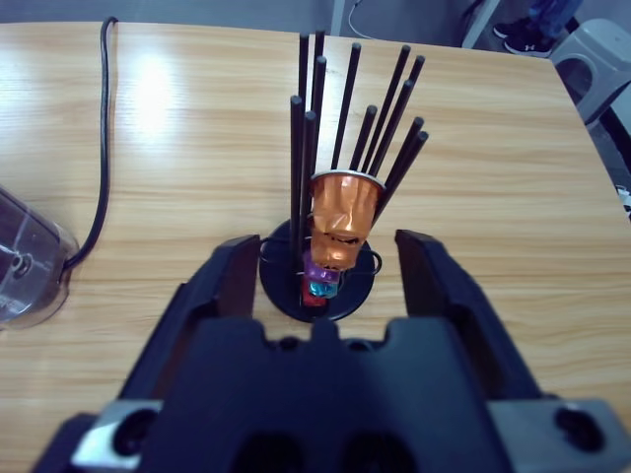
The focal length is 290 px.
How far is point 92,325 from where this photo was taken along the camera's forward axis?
24.3 centimetres

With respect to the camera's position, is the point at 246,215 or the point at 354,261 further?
the point at 246,215

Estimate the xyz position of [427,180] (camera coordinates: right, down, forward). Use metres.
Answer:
(0.123, -0.083, 0.346)

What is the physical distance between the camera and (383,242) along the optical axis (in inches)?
12.10

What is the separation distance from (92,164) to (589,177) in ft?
1.965

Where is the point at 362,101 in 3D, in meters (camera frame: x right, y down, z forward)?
(0.051, -0.195, 0.384)

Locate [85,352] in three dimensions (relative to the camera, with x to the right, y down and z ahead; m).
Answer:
(-0.194, 0.083, 0.235)

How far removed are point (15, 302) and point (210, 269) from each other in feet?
0.734

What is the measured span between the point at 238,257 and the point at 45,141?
363mm

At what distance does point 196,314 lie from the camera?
0.239 feet

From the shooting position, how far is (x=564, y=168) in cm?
38.2

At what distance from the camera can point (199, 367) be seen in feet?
0.167

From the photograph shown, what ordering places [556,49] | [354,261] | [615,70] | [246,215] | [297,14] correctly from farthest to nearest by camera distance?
[297,14] → [556,49] → [615,70] → [246,215] → [354,261]

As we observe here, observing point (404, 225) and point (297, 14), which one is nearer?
point (404, 225)

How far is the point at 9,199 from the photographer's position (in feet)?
0.634

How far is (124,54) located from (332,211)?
1.394 feet

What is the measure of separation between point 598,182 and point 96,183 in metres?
0.603

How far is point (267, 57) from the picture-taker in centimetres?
39.7

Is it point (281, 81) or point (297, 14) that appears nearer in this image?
point (281, 81)

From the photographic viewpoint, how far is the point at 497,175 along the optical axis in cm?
36.2

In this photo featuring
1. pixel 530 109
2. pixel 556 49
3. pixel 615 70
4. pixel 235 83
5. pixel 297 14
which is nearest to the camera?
pixel 235 83

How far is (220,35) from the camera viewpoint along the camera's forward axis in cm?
40.2

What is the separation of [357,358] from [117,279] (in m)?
0.282
